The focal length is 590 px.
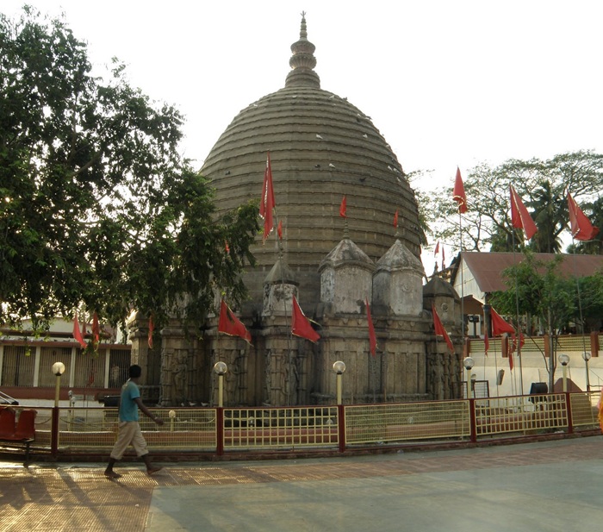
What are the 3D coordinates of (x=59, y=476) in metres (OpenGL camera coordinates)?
(-3.32, -2.88, -8.05)

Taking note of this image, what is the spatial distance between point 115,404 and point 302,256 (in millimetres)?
7471

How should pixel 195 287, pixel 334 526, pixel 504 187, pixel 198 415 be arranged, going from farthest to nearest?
pixel 504 187 > pixel 195 287 > pixel 198 415 > pixel 334 526

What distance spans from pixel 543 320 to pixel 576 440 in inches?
615

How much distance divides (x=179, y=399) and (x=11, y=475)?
937cm

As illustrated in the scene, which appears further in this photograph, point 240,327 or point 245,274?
point 245,274

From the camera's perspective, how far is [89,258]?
1162 centimetres

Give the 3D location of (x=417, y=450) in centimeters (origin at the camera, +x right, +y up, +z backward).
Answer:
(203, -323, -1030)

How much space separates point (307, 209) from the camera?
1970 centimetres

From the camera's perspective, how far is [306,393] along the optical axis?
53.9 ft

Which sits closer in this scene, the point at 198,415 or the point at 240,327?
the point at 198,415

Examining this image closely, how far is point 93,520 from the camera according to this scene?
5.78 metres

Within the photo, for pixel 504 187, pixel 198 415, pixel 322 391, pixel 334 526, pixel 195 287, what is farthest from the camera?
pixel 504 187

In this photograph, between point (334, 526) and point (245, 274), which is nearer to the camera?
point (334, 526)

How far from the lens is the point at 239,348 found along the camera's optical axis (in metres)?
16.9

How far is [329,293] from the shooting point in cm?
1717

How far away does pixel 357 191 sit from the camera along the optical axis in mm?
20469

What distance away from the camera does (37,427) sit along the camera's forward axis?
10969mm

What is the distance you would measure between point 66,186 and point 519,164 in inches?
1381

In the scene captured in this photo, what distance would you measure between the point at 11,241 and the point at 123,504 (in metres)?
5.74

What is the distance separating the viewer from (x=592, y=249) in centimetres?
4200

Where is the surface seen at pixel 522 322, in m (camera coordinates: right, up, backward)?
(13.12, -3.38, -34.88)

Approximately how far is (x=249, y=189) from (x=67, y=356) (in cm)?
1577
